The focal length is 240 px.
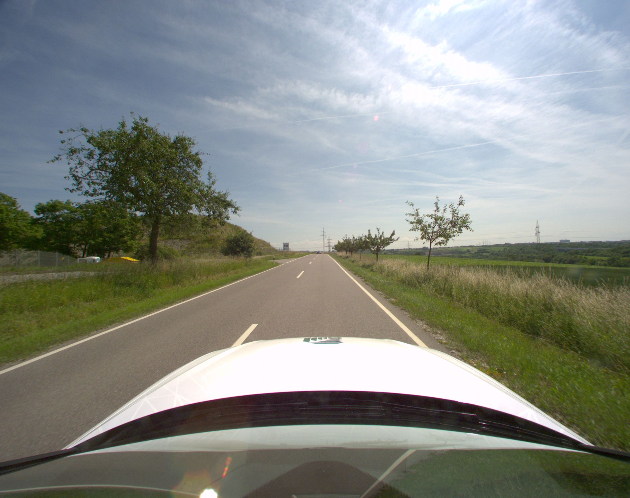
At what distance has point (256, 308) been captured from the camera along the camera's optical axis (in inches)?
241

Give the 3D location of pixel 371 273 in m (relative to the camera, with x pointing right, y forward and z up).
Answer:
(3.41, 15.31, -1.67)

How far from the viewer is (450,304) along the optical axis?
678 centimetres

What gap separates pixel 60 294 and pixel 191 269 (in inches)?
229

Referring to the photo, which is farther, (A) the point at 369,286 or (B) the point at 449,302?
(A) the point at 369,286

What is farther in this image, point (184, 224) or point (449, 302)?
point (184, 224)

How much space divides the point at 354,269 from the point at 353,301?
420 inches

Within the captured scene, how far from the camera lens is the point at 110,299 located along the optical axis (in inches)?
302

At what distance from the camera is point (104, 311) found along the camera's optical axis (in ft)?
22.5

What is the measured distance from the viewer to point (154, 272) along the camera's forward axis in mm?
10381

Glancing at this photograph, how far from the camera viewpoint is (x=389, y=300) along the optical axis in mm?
7162

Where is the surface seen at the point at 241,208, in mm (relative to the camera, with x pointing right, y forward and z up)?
(-4797, 14537, 2349)

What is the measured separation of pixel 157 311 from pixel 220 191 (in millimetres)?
10012

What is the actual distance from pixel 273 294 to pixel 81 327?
4659mm

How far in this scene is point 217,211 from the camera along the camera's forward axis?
13.7 meters

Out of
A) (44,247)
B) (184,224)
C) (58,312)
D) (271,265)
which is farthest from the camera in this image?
(44,247)

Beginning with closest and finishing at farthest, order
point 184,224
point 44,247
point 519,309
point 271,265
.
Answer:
point 519,309 → point 184,224 → point 271,265 → point 44,247

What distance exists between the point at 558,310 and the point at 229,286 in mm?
10496

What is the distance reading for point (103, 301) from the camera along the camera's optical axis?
7.44 meters

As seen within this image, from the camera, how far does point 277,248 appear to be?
72562 millimetres

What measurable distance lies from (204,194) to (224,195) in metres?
1.95

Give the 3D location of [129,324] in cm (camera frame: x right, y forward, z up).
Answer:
(-425, 528, -169)

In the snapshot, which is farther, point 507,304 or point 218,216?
point 218,216
